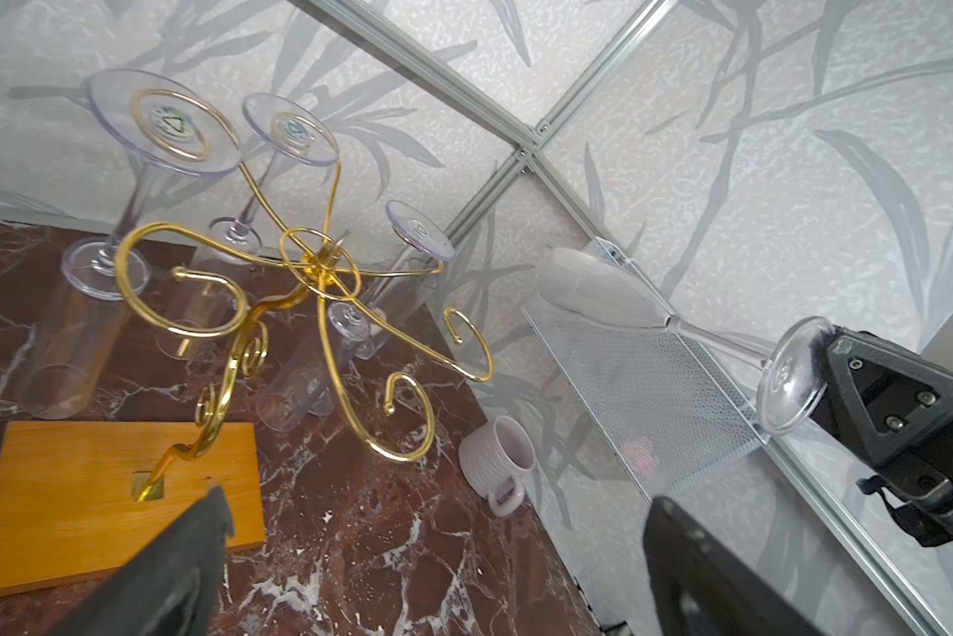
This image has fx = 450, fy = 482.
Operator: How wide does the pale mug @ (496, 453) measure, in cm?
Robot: 12.0 centimetres, roughly.
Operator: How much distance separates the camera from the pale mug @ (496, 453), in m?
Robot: The pale mug @ (496, 453) sits about 0.693 metres away.
